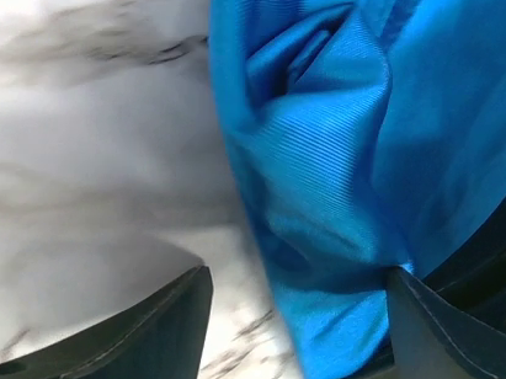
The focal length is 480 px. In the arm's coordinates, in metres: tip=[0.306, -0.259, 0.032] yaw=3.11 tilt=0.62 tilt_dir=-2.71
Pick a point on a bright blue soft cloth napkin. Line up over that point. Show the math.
Bright blue soft cloth napkin: at (400, 58)
Where the gripper would land: (291, 273)
Error right in the image ≈ 0.046 m
Error up in the image ≈ 0.056 m
Image right, in the arm's axes = (cos(yaw), sin(yaw)) = (cos(3.11), sin(3.11)) = (-1.000, 0.032)
Image up, in the arm's axes = (-sin(yaw), cos(yaw)) = (-0.032, -1.000)
Move = error right · image right + error up · image up = 0.046 · (-1.000, 0.032) + 0.056 · (-0.032, -1.000) = (-0.048, -0.055) m
Goal = tip + move = (0.306, -0.259) + (-0.048, -0.055) = (0.258, -0.314) m
Length of the move = √((-0.048)² + (-0.055)²) = 0.073 m
Lined up before the move (within 0.02 m)? 0.073 ≥ 0.02, so no
